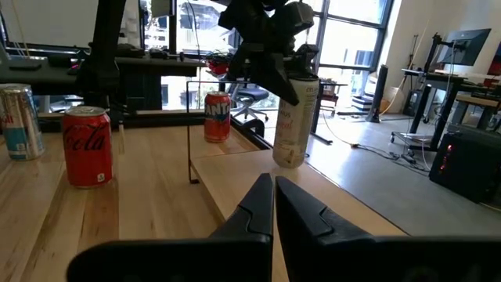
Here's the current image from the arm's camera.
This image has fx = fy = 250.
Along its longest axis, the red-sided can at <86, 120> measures 12.7 cm.
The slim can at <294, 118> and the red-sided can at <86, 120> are 31.1 cm apart.
